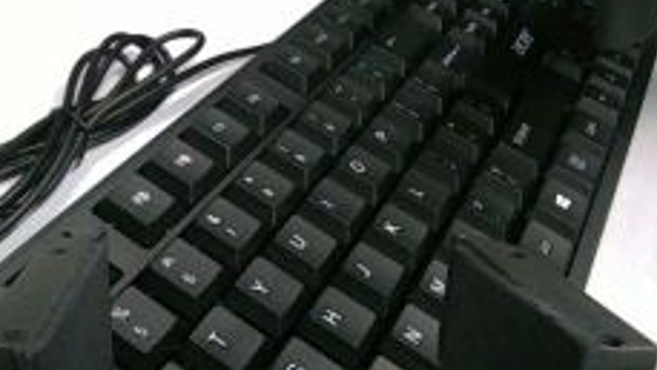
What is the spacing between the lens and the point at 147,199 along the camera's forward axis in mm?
160

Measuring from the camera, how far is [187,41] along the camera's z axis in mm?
250

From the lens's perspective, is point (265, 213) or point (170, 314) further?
point (265, 213)

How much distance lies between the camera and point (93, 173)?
0.620 ft

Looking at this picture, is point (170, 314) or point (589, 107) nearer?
point (170, 314)

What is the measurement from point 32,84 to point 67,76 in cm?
1.3

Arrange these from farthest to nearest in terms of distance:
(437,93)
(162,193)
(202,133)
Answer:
(437,93), (202,133), (162,193)

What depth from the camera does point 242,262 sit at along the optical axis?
0.161 meters

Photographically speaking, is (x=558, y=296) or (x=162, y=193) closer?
(x=558, y=296)

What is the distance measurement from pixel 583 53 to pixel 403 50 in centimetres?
9.0

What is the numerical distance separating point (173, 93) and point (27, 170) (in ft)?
0.213

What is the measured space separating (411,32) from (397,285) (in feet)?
0.408

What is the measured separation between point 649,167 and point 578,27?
0.245ft

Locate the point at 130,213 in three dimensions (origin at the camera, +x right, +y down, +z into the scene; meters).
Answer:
(-0.051, 0.007, 0.155)

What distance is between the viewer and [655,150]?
28.7cm

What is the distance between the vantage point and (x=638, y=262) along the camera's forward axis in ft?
0.770

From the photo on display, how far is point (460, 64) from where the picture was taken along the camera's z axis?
25.4cm

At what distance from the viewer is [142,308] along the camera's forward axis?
5.44 inches

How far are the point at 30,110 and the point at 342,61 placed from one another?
0.370ft

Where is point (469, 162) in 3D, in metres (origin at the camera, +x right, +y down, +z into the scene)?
(0.044, -0.007, 0.215)

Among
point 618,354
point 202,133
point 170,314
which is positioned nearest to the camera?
point 618,354

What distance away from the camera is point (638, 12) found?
17.0 cm

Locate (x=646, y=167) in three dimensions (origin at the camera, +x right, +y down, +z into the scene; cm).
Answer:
(12.6, -0.6, 27.7)
